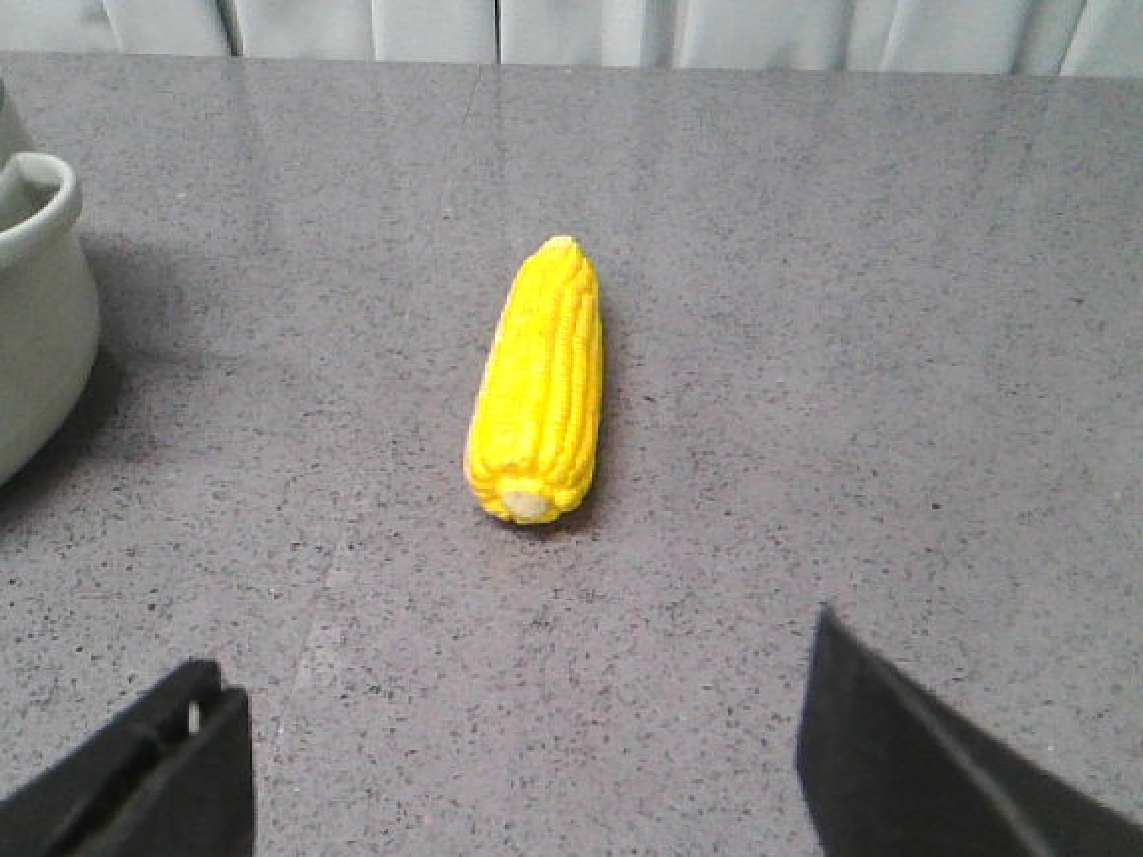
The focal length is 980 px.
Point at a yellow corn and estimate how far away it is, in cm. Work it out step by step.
Position in the image: (535, 422)
Edges: (486, 369), (601, 390)
Span in pixels = sqrt((601 - 486)^2 + (390 - 369)^2) = 117 px
Real span: about 4.8 cm
Distance = focal length * real span / span in pixels = 980 * 4.8 / 117 = 40.2 cm
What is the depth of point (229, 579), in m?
0.38
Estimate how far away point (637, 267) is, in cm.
52.2
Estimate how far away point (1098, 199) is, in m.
0.56
